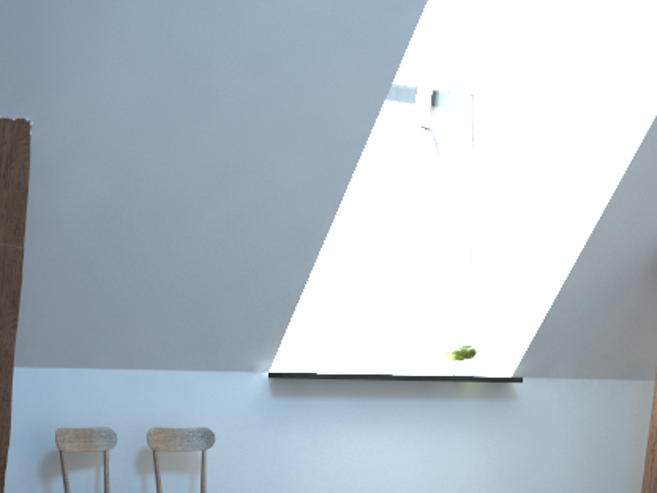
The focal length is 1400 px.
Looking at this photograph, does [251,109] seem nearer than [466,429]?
Yes

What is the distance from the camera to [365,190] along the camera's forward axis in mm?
23474

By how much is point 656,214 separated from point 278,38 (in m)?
2.43

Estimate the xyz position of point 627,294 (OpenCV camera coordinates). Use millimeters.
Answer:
(1548, 252, 7271)

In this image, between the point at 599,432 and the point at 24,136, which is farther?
the point at 599,432

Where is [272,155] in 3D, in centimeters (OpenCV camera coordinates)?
(-23, -37, 581)

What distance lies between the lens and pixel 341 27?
18.2 ft

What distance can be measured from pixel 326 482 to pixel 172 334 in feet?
3.71

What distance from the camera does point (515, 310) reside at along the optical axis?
7.33 metres

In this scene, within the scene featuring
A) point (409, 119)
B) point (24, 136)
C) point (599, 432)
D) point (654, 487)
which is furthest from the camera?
point (409, 119)

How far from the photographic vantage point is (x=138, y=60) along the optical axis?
5.29 m

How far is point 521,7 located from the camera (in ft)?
20.7

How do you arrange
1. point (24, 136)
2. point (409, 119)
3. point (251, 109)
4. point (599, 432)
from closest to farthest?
1. point (24, 136)
2. point (251, 109)
3. point (599, 432)
4. point (409, 119)

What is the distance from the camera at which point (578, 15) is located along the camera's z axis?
6421 mm

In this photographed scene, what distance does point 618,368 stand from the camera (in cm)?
764

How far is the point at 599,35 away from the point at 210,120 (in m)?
2.19

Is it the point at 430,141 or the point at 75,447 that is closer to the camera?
the point at 75,447

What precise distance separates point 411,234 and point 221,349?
1740cm

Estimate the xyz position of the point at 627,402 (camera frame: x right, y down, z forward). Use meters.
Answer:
(1.65, 0.86, 7.72)

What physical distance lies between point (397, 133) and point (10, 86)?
319 inches

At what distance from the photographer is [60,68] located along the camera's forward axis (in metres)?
5.18

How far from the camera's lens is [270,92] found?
5614mm

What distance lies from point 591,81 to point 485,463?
2001mm
